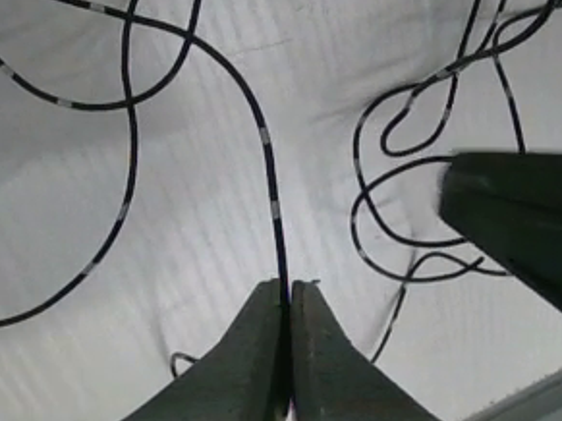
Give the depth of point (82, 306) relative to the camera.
19cm.

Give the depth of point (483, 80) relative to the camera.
21cm.

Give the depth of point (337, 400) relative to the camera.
9cm.

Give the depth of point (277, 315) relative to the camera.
12cm.

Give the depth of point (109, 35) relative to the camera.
16cm.

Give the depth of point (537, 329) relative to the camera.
27cm.

